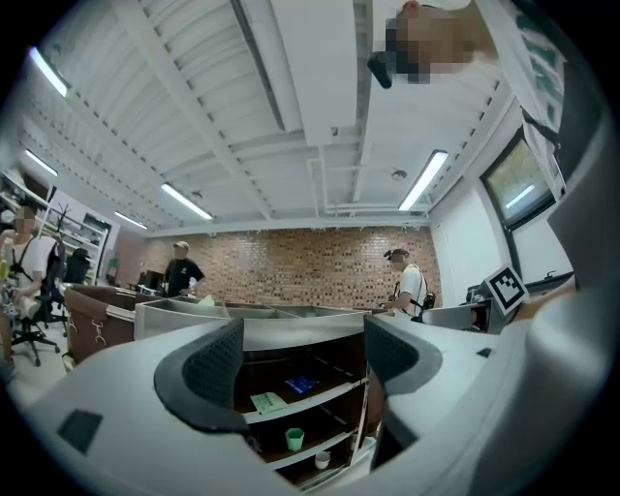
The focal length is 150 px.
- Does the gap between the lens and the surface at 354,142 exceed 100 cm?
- yes
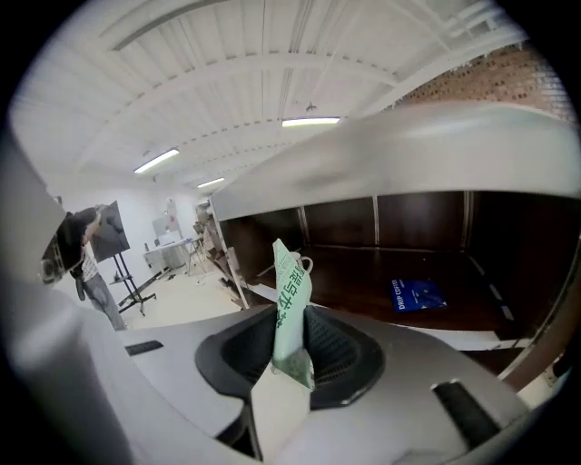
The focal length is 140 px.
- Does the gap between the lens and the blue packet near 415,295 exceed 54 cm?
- no
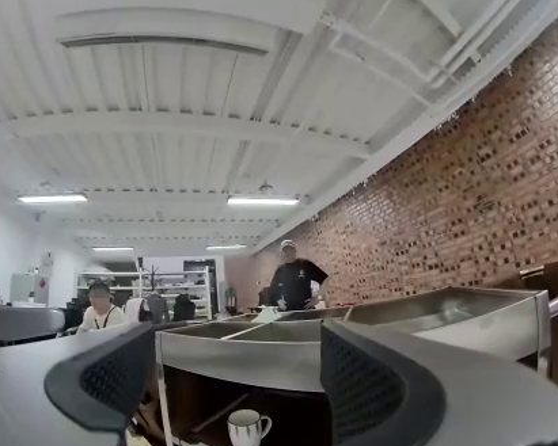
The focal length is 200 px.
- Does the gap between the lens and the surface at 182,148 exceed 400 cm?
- no
